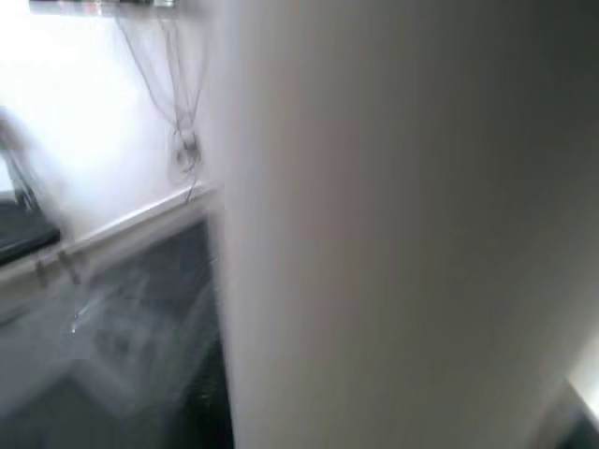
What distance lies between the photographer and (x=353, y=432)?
0.06 metres

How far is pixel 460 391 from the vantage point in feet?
0.19

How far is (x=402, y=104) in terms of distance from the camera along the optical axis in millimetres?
41

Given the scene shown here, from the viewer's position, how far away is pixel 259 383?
0.06 metres

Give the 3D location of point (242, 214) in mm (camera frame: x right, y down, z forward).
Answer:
(-8, -1, 50)

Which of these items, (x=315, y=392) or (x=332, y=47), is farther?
(x=315, y=392)

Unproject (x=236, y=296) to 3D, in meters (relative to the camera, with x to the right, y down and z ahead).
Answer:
(-0.010, 0.011, 0.056)

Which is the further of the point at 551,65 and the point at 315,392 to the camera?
the point at 315,392

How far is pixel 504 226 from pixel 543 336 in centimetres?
1.8

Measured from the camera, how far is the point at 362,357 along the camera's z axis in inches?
2.22

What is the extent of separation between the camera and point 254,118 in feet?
0.15

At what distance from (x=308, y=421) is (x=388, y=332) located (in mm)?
24

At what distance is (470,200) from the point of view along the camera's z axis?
45mm

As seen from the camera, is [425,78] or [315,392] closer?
[425,78]

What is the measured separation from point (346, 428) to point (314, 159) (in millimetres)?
46

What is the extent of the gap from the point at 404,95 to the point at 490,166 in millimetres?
13

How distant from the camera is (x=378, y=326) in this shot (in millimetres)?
53

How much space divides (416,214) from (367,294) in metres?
0.01

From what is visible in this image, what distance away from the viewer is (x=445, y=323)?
0.05 m

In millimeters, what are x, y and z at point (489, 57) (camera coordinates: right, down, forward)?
(19, -17, 38)

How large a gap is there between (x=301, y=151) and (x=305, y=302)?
22 mm
